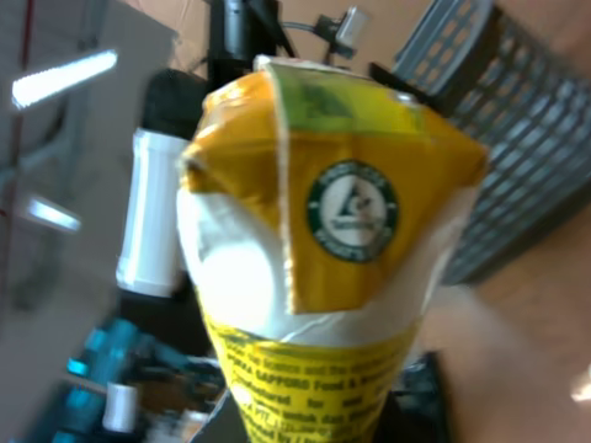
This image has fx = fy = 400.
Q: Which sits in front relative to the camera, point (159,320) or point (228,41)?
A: The nearer one is point (228,41).
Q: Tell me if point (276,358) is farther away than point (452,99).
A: No.
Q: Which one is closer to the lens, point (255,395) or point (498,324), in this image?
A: Point (255,395), by the look of it.
